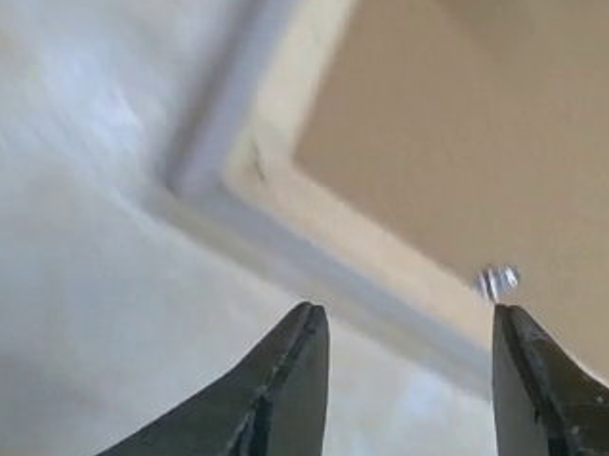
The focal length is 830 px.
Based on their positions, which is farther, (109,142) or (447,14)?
(447,14)

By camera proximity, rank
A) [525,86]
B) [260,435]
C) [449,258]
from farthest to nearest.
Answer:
[525,86] > [449,258] > [260,435]

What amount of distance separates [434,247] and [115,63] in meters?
0.098

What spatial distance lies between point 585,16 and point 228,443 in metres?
0.245

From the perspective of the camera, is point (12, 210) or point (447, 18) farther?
point (447, 18)

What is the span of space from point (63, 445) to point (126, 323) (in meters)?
0.029

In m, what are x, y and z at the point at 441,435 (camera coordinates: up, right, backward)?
(-0.063, 0.042, -0.247)

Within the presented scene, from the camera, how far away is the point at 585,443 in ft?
0.269

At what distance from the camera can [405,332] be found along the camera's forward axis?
24.1 cm

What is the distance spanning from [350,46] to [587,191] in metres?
0.110

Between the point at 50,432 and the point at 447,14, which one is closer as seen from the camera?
the point at 50,432

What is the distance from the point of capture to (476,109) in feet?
0.807

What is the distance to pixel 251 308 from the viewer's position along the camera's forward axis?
0.697ft

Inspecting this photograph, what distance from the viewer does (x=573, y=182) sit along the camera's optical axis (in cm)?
27.4

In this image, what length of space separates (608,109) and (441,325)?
0.392ft

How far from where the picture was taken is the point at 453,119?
0.786ft

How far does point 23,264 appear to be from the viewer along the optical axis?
0.182 meters

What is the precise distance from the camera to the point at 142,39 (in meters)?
0.200

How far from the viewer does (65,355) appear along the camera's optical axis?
0.186 meters

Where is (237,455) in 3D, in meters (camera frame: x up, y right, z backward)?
(-0.022, -0.006, -0.083)

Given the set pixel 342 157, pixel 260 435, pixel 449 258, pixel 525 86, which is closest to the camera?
pixel 260 435

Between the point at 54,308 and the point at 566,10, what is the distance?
0.193 m

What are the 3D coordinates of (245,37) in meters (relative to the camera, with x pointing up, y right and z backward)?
(0.049, -0.015, -0.215)
